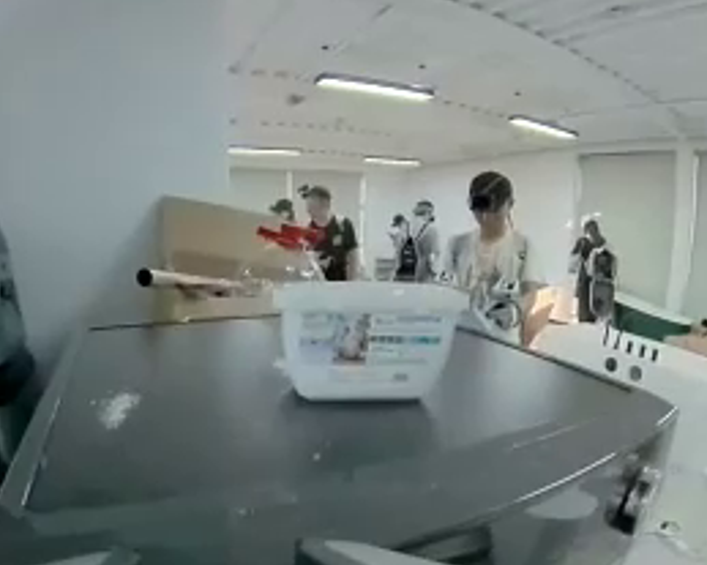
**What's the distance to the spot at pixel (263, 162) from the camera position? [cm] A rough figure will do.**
493 centimetres.

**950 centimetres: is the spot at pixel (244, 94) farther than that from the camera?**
No.

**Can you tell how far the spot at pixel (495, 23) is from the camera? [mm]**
2890 millimetres.

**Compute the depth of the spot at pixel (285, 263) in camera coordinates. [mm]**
1029 millimetres.

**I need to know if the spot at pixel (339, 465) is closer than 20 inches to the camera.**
Yes.

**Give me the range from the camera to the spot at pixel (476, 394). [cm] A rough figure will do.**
40 centimetres.

